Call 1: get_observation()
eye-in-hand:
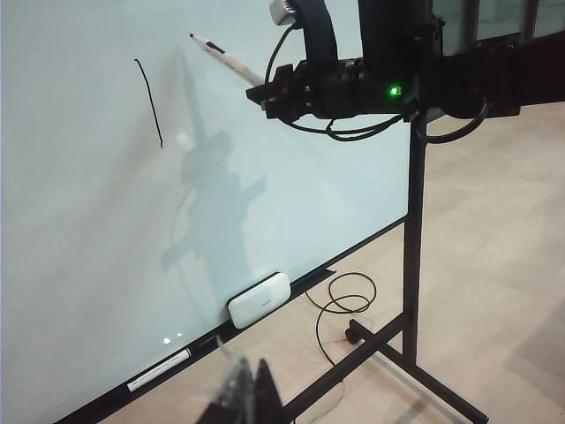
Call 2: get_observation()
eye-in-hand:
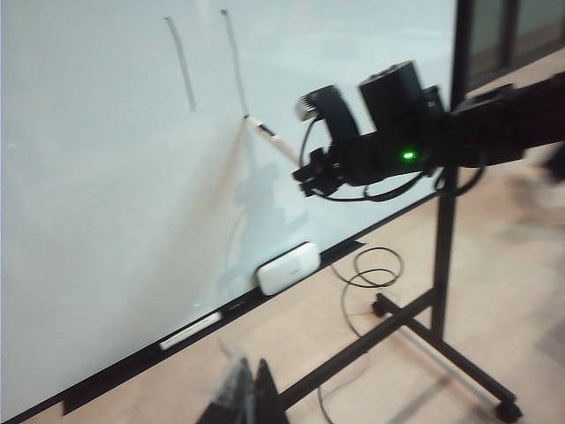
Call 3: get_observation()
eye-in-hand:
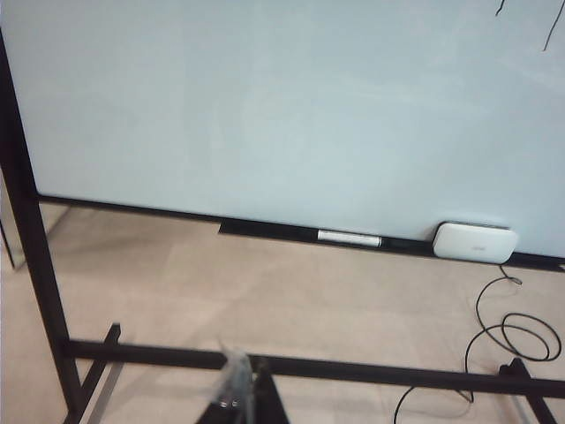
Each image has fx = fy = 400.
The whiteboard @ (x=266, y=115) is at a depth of 0.578 meters.
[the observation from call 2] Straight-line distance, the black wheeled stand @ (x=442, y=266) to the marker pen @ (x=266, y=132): 0.726 meters.
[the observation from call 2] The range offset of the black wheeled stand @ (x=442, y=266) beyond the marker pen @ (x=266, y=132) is 0.491 meters.
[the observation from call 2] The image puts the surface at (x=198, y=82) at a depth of 0.547 meters.
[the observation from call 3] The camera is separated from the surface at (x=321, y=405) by 1.158 meters.
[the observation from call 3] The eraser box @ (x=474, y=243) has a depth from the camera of 0.657 meters.
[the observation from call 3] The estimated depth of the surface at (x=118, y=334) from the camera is 1.191 meters.
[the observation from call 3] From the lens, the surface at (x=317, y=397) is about 1.182 meters away.
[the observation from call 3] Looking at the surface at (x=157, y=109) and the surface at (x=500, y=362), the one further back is the surface at (x=500, y=362).
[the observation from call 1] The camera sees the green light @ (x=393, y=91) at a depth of 0.376 meters.
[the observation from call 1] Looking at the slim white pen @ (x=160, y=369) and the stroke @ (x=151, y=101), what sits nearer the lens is the stroke.
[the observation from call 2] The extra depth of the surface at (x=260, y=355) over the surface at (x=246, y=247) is 0.761 meters.
